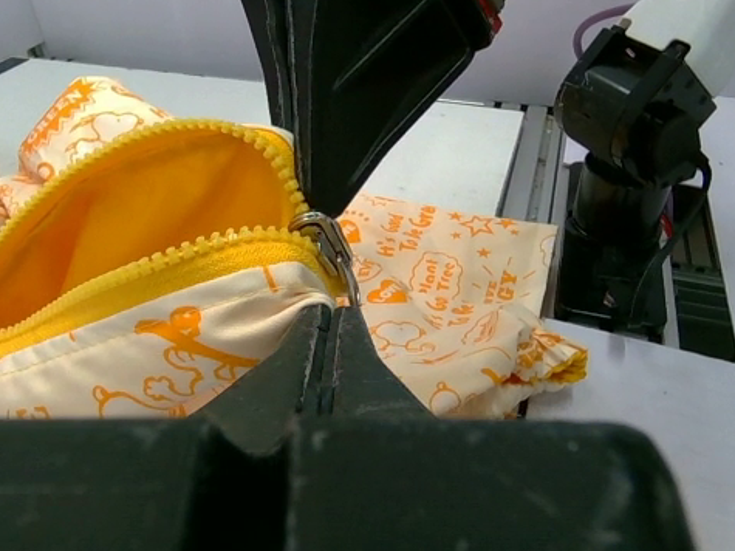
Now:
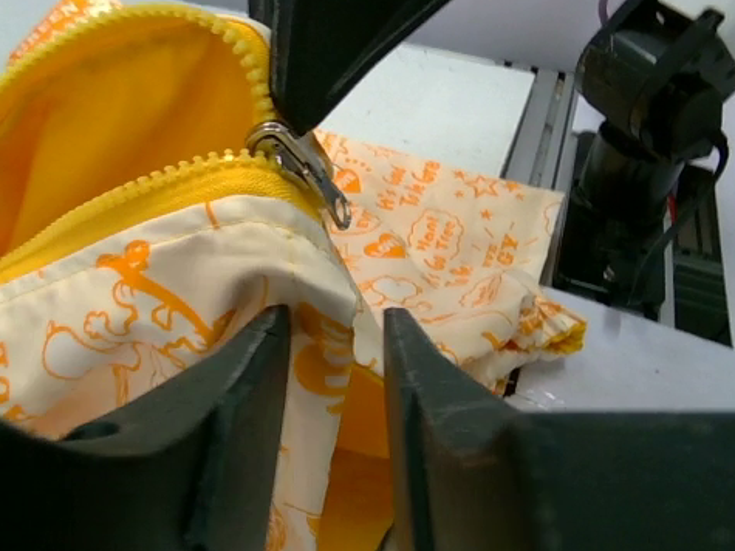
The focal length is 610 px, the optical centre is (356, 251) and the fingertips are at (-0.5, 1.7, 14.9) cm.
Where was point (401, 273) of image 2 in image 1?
[403, 317]
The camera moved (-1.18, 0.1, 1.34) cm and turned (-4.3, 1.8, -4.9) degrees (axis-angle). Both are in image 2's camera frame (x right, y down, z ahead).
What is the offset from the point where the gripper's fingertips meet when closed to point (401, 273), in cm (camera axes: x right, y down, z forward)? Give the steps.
Match in image 1: (403, 317)
Lens distortion: small
With the camera's turn undone = (403, 317) rotated by (4.3, -1.8, 4.9) degrees = (380, 274)
Parallax in x = 380 − 401 = -21 px
Pixels from centre = 380 − 356 = 24 px
Depth = (focal length × move right − pixels from centre × move ahead) / parallax = (610 × (-1.18) − 24 × 1.34) / (-21) = (-719.8 − 32.16) / (-21) = -751.96 / (-21) = 35.8 cm
Right of the camera = (x − centre x) × depth / focal length = (401 − 356) × 35.8 / 610 = 2.6 cm
Down from the camera = (y − centre y) × depth / focal length = (273 − 251) × 35.8 / 610 = 1.3 cm
Offset = (right, down, depth) − fingertips = (2.6, 1.3, 35.8) − (-0.5, 1.7, 14.9) = (3.1, -0.4, 20.9) cm
If I closed now, would that point be between the fingertips? no
